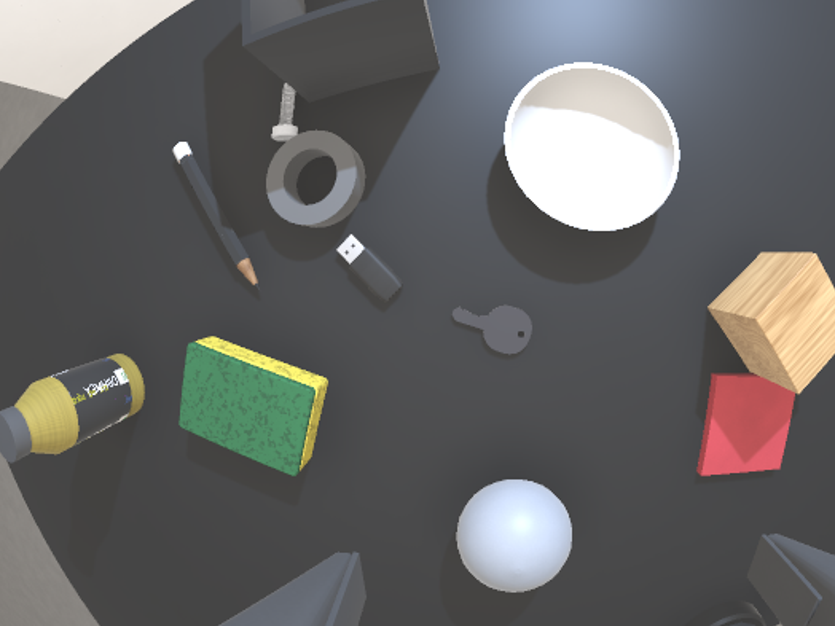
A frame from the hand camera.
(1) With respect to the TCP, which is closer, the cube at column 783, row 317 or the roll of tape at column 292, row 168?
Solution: The cube.
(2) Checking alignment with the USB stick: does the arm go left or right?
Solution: Left.
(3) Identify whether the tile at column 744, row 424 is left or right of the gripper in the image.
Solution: Right.
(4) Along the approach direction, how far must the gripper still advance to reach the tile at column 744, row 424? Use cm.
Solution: 17.2 centimeters.
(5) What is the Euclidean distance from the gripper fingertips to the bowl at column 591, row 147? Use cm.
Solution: 22.3 centimeters.
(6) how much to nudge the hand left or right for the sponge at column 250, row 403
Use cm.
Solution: 15.0 centimeters left.
